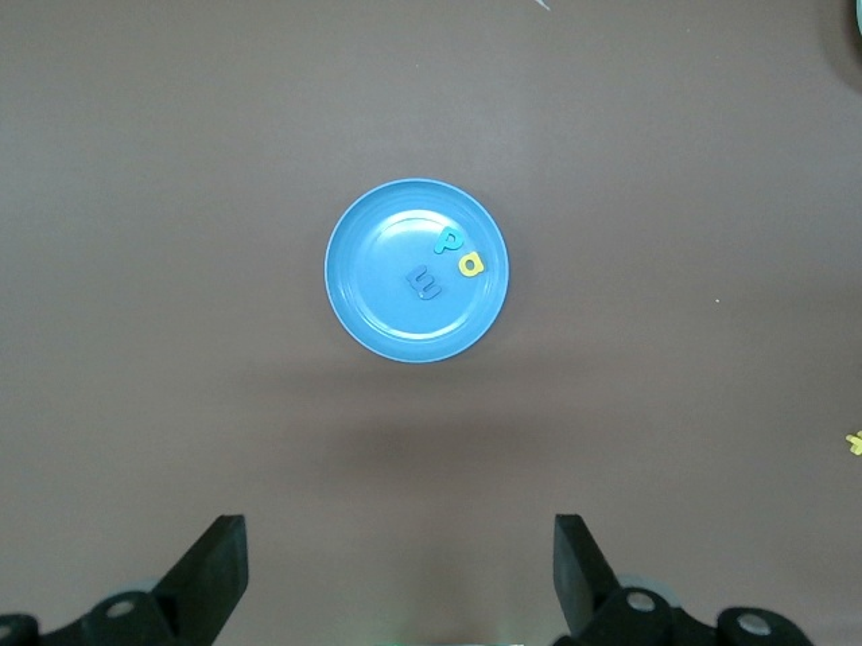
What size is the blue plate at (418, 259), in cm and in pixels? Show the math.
Actual span ≈ 19.8 cm
Edges: (416, 179), (416, 362)
Span in the image = 362 - 179 = 183 px
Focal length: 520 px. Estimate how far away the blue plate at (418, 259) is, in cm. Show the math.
Depth = focal length * actual span / span in the image = 520 * 19.8 / 183 = 56.3 cm
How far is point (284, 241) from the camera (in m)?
0.579
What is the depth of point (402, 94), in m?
0.552
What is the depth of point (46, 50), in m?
0.545
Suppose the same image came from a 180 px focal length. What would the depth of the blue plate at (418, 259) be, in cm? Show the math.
Depth = focal length * actual span / span in the image = 180 * 19.8 / 183 = 19.5 cm
